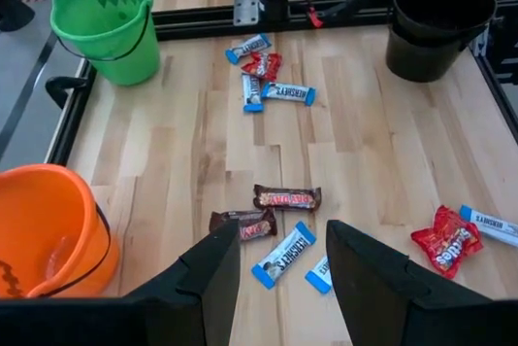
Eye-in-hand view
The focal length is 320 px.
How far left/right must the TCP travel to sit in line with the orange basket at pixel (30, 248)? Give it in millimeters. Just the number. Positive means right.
-311
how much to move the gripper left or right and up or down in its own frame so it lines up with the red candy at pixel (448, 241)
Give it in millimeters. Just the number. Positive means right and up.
(232, -154)
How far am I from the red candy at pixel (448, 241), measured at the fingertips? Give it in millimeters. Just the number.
372
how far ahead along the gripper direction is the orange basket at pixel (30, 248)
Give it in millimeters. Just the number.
260
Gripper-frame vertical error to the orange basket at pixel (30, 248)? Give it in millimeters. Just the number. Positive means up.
-174
